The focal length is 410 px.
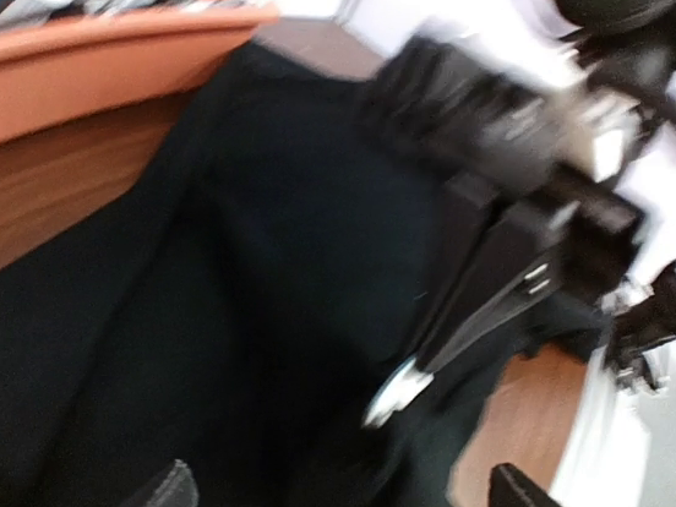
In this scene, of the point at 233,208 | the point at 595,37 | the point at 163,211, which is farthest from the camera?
the point at 233,208

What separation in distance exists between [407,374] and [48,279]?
0.682 feet

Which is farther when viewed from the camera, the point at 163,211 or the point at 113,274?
the point at 163,211

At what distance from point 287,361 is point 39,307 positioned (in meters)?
0.152

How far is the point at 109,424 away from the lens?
6.95 inches

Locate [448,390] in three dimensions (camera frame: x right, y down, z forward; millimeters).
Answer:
(83, 101, 288)

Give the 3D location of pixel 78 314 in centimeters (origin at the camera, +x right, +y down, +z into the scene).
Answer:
(-14.8, 3.3, 20.2)

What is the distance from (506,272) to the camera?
0.134 meters

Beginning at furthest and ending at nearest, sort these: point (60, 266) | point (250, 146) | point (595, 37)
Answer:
point (250, 146) → point (60, 266) → point (595, 37)

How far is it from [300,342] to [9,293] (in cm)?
18.2

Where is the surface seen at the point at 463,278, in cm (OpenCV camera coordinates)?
(4.7, 0.9, 14.9)

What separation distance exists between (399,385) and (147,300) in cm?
15.8

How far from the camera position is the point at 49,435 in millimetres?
157

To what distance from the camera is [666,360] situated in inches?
20.20

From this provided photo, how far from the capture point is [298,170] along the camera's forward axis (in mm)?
369

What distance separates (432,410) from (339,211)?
183mm

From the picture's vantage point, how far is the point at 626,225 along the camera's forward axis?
11.8cm

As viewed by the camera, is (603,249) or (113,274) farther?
(113,274)

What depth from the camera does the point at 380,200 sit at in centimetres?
39.4

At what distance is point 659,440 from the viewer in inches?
14.89

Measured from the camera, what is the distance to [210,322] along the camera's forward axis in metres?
0.240

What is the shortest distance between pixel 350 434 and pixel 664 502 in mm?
429

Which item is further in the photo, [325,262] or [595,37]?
[325,262]
